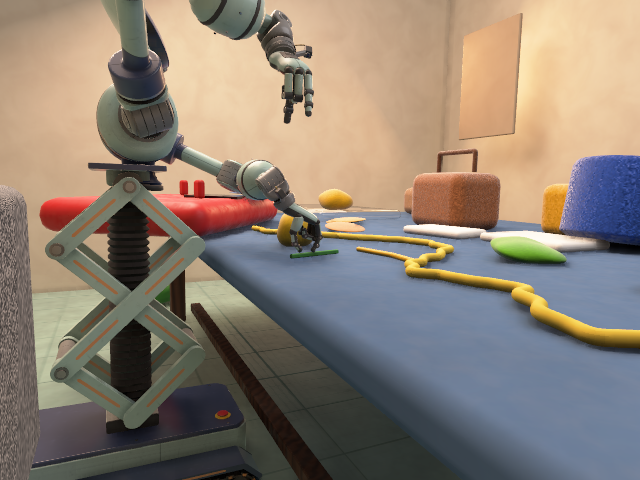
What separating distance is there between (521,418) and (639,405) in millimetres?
131

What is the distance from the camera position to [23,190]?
3.561 m

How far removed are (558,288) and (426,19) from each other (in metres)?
4.709

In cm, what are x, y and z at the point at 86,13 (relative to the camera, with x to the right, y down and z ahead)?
(-184.1, -178.6, 359.9)

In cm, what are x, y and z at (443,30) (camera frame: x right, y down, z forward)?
(135.8, -230.4, 502.0)

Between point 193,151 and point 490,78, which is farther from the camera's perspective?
point 490,78

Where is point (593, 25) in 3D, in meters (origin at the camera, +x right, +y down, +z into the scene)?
(2.137, -1.676, 3.567)

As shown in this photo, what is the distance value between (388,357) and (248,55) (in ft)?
13.467

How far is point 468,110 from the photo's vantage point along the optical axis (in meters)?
4.204

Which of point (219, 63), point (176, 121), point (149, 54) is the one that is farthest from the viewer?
point (219, 63)

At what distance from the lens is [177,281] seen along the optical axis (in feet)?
9.628

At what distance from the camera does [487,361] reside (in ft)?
1.804

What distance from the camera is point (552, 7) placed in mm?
3886

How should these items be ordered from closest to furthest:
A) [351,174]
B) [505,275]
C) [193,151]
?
[505,275], [193,151], [351,174]

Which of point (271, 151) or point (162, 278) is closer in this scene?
point (162, 278)

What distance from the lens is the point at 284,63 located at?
901 millimetres

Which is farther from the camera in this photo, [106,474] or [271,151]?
[271,151]

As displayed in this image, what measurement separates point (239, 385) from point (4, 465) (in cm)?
142.0

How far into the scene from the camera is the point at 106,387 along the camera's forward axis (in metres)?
1.244

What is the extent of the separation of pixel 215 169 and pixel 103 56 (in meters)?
2.873

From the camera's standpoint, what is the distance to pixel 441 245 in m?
1.485

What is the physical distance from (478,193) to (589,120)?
7.147ft

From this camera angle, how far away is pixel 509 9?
4.296 m
